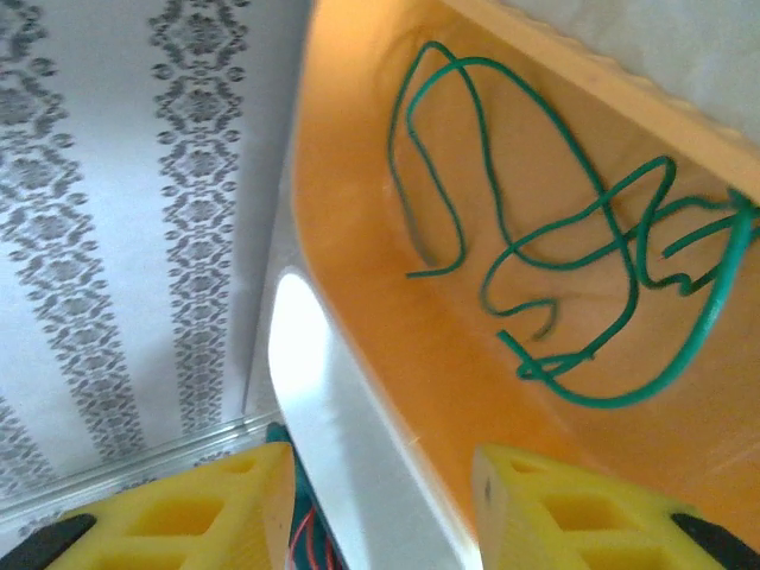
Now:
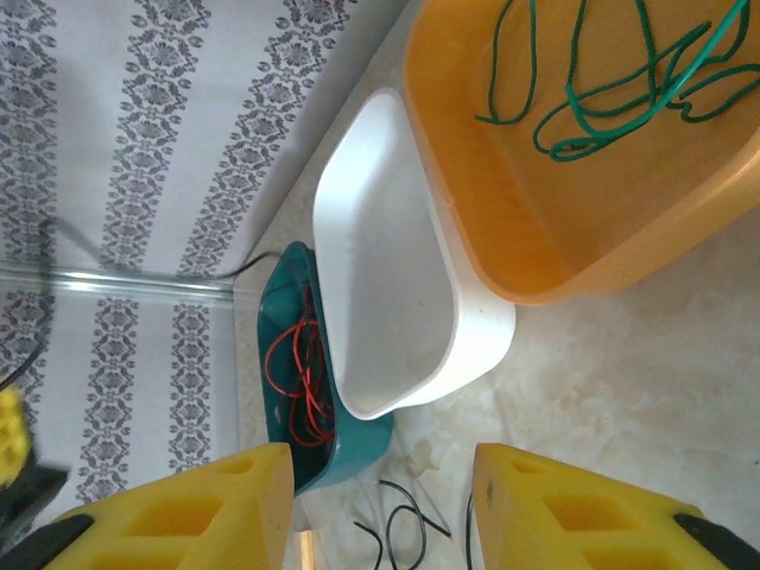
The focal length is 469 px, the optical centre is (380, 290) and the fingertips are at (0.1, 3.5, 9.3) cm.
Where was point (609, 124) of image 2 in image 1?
[575, 280]
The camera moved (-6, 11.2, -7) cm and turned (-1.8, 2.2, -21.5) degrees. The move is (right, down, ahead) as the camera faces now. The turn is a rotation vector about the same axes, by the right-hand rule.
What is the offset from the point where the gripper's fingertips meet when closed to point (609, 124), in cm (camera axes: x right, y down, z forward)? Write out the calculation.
Same point in image 1: (575, 280)
Lens distortion: small
Corrected for the turn = (575, 280) rotated by (1.8, -2.2, 21.5) degrees = (547, 334)
Parallax in y = 334 - 124 = 210 px
Pixels from centre = 334 - 290 = 44 px
Depth = (focal length · move down - pixels from centre · move ahead) / parallax = (469 · 11.2 - 44 · (-7)) / 210 = (5252.8 - (-308)) / 210 = 5560.8 / 210 = 26.5 cm
Right of the camera ≈ 13.1 cm
Down from the camera ≈ -9.5 cm
From the fingertips = (right, down, depth) - fingertips = (13.1, -9.5, 26.5) - (0.1, 3.5, 9.3) = (13.0, -13.0, 17.2) cm
Between the fingers? no
